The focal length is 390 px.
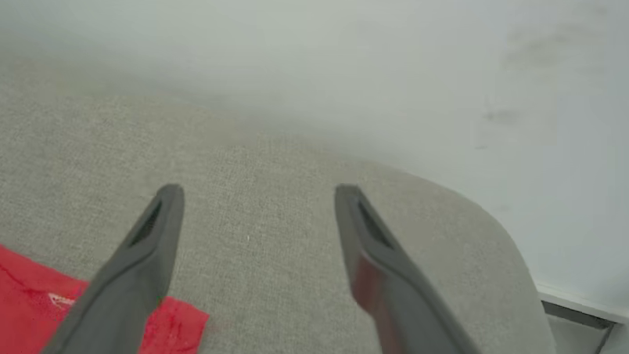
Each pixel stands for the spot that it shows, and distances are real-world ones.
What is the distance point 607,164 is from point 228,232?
527mm

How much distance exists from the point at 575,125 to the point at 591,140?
0.03 metres

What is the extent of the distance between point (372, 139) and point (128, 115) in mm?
342

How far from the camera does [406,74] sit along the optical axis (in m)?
0.48

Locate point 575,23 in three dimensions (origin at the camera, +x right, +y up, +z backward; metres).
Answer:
(0.265, 0.157, -0.425)

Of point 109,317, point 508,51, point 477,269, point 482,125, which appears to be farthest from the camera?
point 482,125

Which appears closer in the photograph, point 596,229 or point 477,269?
point 477,269

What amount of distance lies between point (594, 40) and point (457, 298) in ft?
1.06

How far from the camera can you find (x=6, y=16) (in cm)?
44.3

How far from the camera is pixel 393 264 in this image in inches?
3.26

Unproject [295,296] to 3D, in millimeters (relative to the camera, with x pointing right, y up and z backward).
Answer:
(-13, -78, -254)

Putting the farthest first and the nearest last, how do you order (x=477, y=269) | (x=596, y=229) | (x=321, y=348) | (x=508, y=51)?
1. (x=596, y=229)
2. (x=508, y=51)
3. (x=477, y=269)
4. (x=321, y=348)

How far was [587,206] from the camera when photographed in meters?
0.61

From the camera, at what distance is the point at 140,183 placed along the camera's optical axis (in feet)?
0.85

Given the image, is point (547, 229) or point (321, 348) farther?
point (547, 229)

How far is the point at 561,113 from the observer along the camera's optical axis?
19.77 inches

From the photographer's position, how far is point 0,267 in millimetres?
186

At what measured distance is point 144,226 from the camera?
8.5 cm

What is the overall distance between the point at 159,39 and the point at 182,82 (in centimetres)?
6.5

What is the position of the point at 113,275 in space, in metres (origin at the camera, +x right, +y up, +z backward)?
(-0.039, -0.019, -0.070)

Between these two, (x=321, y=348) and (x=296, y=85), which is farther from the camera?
(x=296, y=85)

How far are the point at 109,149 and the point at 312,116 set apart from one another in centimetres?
30.9

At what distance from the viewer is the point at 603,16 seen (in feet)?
1.37
